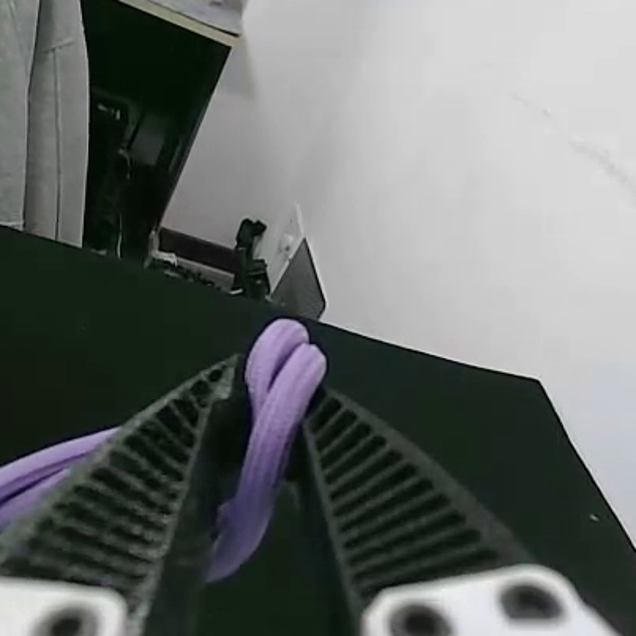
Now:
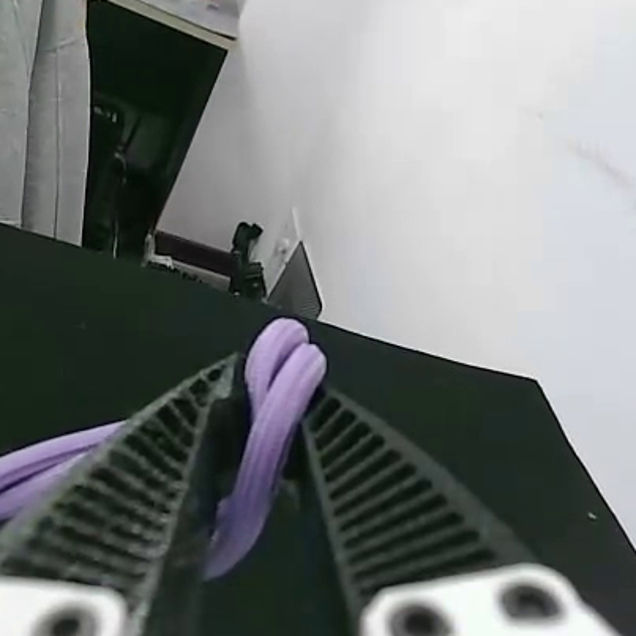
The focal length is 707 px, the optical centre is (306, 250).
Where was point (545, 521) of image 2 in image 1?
[545, 523]
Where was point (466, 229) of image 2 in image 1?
[469, 227]
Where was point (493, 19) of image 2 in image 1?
[495, 15]
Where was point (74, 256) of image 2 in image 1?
[75, 257]
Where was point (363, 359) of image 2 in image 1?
[364, 360]
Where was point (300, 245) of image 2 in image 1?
[304, 242]
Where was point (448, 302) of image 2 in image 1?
[451, 299]
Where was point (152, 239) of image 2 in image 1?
[156, 235]
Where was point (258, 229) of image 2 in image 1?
[261, 226]
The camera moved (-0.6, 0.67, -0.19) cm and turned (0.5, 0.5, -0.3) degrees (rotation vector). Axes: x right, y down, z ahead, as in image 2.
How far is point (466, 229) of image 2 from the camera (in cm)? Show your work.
In image 1: (469, 227)
Lens distortion: small
Corrected for the turn = (469, 227) rotated by (-0.5, -0.5, 0.3) degrees = (463, 234)
Parallax in y = 234 - 229 = 5 px, too small to triangulate
Estimated depth ≈ 110.4 cm
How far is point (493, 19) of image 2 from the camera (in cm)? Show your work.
In image 1: (495, 15)
Lens distortion: small
Corrected for the turn = (495, 15) rotated by (-0.5, -0.5, 0.3) degrees = (489, 23)
Parallax in x = 489 - 493 = -4 px, too small to triangulate
Estimated depth ≈ 120.7 cm
